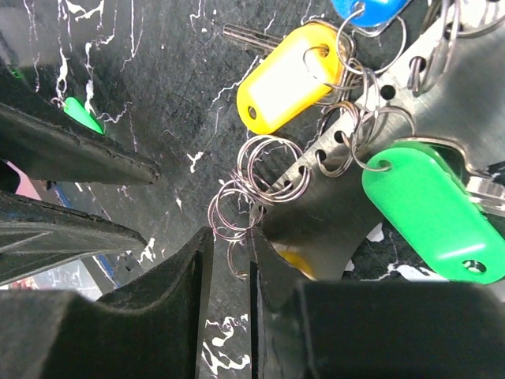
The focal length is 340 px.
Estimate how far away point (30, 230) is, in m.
0.132
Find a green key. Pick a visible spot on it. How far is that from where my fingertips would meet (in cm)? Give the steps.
Where the fingertips would meet: at (227, 233), depth ≈ 14.9 cm
Green key: at (417, 197), depth ≈ 9.5 cm
Ahead = object depth - fingertip depth = 9.5 - 14.9 = -5.4 cm
Right of the fingertips ≈ 5.6 cm
Down from the fingertips ≈ -1.6 cm
Total distance = √(ahead² + right² + down²) = √((-5.4)² + 5.6² + (-1.6)²) = 7.9 cm
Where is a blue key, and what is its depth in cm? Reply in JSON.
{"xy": [371, 16], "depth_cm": 9.0}
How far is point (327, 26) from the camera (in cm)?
10.2
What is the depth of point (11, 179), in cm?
17.1
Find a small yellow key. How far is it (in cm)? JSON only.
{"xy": [280, 88], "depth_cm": 11.7}
